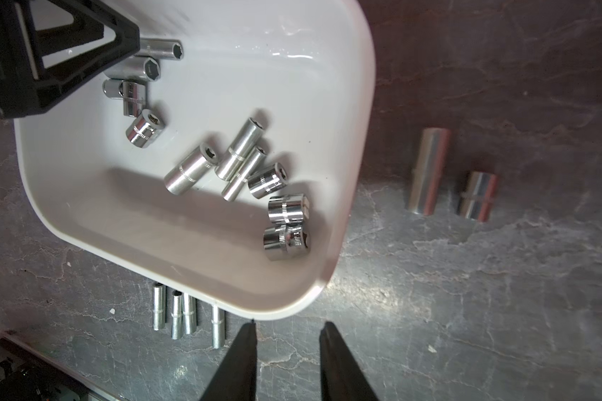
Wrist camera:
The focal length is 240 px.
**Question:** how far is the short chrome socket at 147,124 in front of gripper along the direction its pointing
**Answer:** 5.8in

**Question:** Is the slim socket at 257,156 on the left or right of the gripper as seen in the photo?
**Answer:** Left

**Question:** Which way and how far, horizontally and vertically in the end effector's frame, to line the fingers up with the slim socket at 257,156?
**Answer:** 0.9in left, 1.4in up

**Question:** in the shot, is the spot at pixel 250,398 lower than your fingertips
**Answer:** Yes

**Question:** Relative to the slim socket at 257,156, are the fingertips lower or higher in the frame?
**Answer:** Lower

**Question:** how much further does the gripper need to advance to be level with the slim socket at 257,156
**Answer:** 4.5in

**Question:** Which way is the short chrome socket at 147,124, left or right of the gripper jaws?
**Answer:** Left

